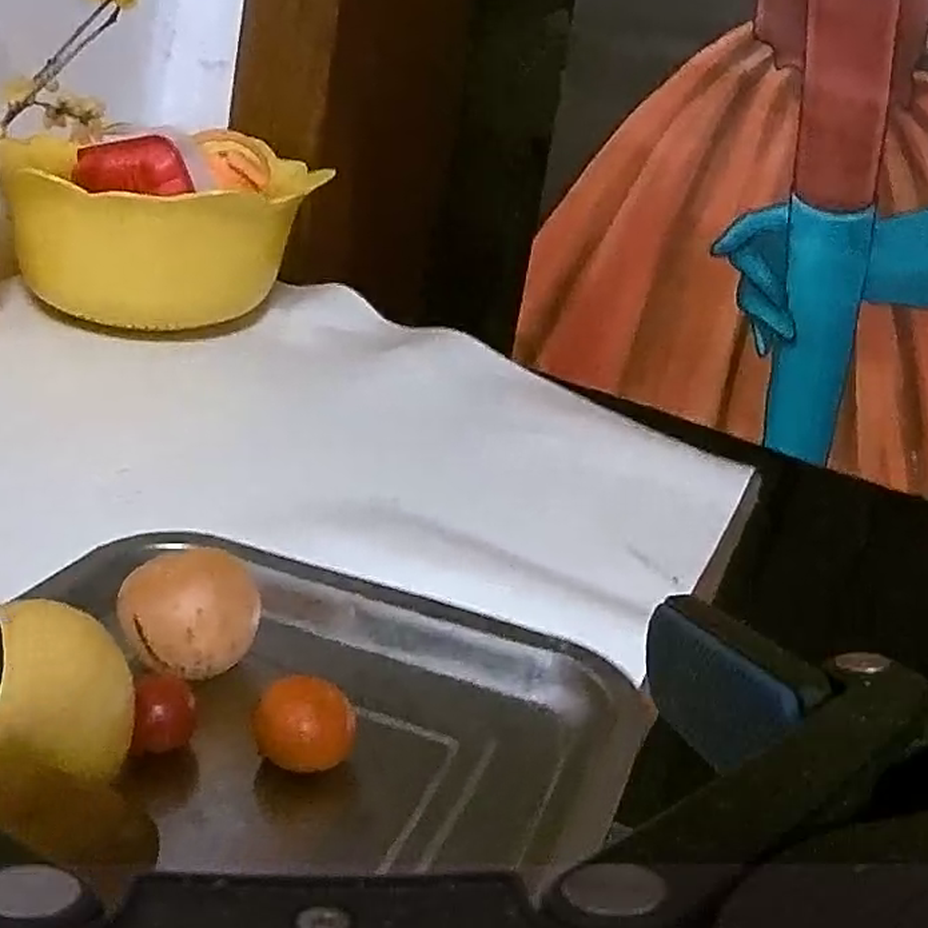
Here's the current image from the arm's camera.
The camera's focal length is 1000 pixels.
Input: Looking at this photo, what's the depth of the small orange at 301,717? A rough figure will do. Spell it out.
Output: eleven inches
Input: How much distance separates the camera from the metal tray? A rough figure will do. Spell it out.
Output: eleven inches
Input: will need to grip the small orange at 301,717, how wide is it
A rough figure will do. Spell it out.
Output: one inch
